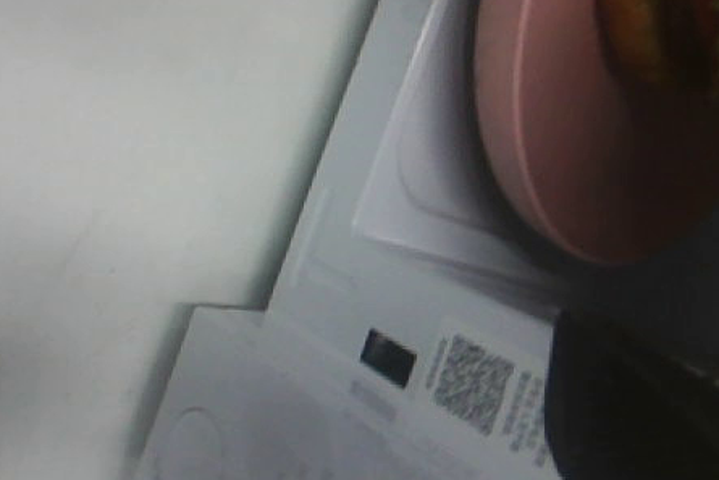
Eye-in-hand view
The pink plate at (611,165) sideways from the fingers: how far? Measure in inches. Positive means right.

+6.5

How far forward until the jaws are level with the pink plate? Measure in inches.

8.9

